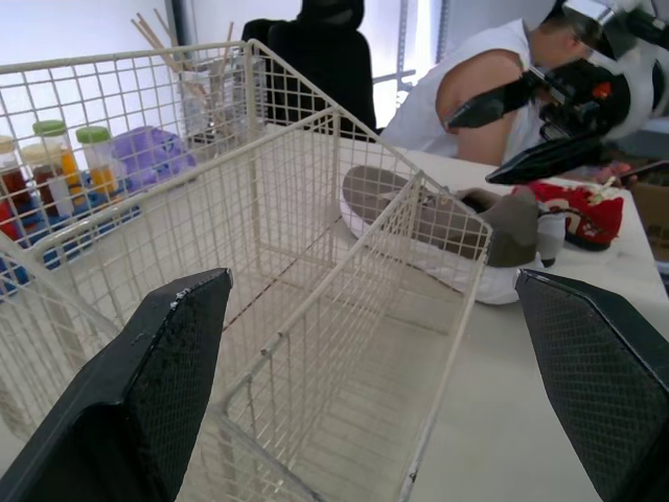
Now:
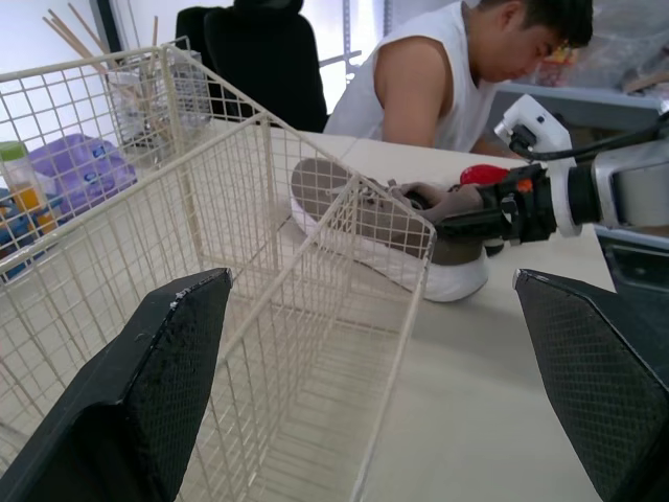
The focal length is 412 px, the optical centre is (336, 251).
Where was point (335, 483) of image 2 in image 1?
[382, 468]
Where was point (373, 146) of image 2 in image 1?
[427, 158]
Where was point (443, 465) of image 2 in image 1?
[493, 464]
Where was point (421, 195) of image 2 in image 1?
[477, 200]
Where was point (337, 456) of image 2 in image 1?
[384, 443]
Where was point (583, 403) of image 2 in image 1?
on the gripper
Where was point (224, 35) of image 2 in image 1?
[286, 46]
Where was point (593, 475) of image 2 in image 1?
on the gripper
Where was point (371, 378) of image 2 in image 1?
[420, 373]
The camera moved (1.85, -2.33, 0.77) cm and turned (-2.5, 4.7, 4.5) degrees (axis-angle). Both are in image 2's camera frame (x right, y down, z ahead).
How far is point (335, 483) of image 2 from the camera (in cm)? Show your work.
Match in image 1: (382, 468)
Lens distortion: small
Corrected for the turn = (382, 468) rotated by (2.5, -4.7, -4.5) degrees = (363, 441)
Shift in y = 441 - 483 = -42 px
Pixels from centre = 441 - 251 = 190 px
Depth = (focal length * move down - pixels from centre * move ahead) / shift = (412 * (-2.33) - 190 * 0.77) / (-42) = (-959.96 - 146.3) / (-42) = -1106.26 / (-42) = 26.3 cm
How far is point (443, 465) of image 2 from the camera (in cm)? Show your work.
Match in image 1: (493, 464)
Lens distortion: small
Corrected for the turn = (493, 464) rotated by (2.5, -4.7, -4.5) degrees = (467, 425)
Shift in y = 425 - 465 = -40 px
Pixels from centre = 425 - 251 = 174 px
Depth = (focal length * move down - pixels from centre * move ahead) / shift = (412 * (-2.33) - 174 * 0.77) / (-40) = (-959.96 - 133.98) / (-40) = -1093.94 / (-40) = 27.3 cm
